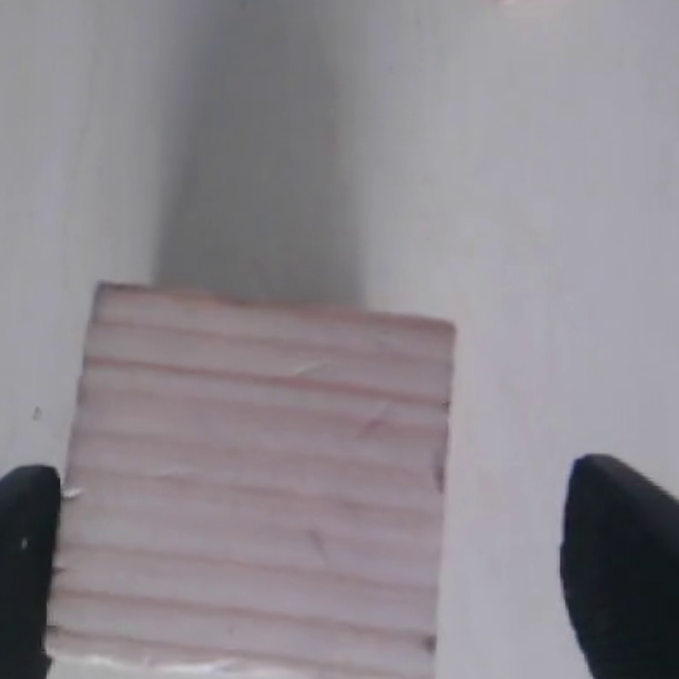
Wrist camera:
Measured from the fingertips, the grained pale cube at (252, 517) is 0.014 m away.
